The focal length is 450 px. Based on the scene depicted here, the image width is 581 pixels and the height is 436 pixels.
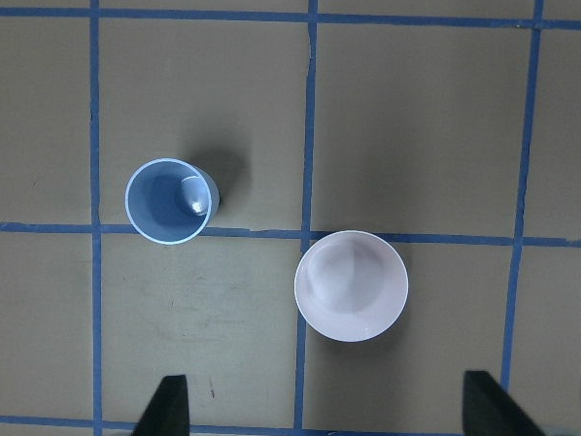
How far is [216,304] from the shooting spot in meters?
0.522

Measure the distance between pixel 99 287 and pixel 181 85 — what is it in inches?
9.86

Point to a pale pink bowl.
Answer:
(351,285)

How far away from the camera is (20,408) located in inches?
21.13

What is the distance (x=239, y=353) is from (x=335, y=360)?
0.113 m

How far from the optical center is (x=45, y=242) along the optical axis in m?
0.518

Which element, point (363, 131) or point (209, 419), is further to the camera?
point (209, 419)

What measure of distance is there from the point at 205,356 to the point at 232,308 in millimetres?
67

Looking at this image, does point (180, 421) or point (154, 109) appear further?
point (154, 109)

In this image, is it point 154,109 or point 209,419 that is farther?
point 209,419

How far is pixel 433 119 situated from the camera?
49.9 cm

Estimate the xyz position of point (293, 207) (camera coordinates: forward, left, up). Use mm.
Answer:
(511, -4, 12)

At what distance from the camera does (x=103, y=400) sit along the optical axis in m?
0.535

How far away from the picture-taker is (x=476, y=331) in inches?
20.52

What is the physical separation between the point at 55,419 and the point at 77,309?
0.460 ft

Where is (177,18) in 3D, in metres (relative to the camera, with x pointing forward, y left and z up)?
(0.493, 0.124, 0.218)

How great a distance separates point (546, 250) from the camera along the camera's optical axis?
51.1cm

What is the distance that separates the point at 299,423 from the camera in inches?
21.04
